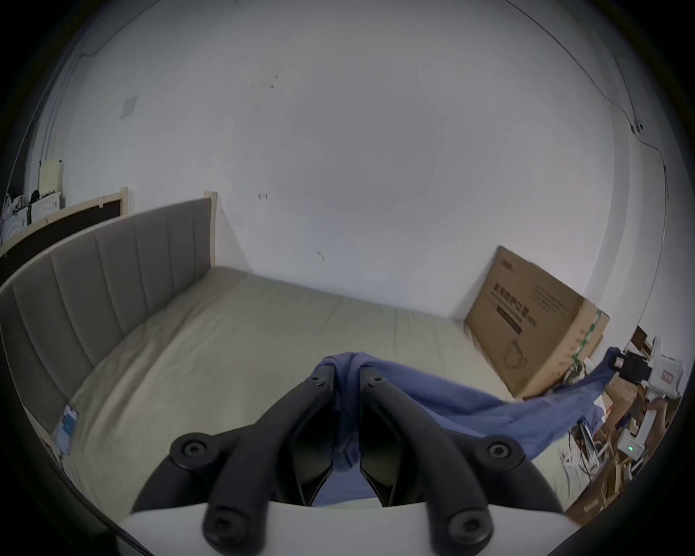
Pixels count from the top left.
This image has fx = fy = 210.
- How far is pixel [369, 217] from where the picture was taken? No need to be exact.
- Around 90 cm
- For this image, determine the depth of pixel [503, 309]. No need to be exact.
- Around 83 cm
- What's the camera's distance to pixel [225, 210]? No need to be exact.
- Around 88 cm
